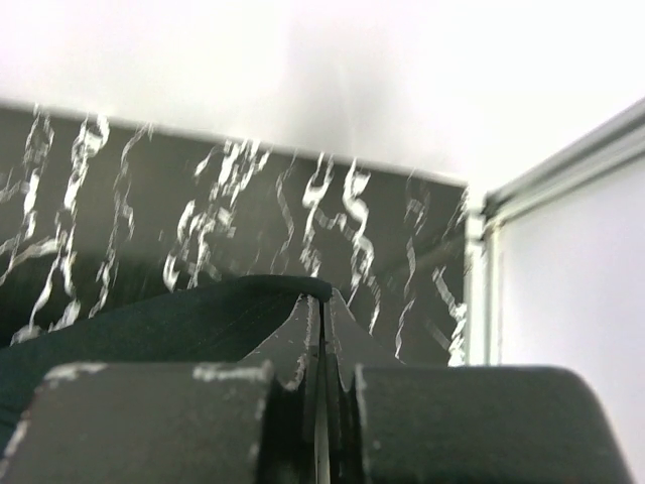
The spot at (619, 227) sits 11.4 inches from the camera.
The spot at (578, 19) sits 8.3 inches from the camera.
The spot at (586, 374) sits 11.9 inches from the camera.
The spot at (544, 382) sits 1.3 inches from the camera.
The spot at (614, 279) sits 11.4 inches from the camera.
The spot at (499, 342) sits 15.6 inches from the camera.
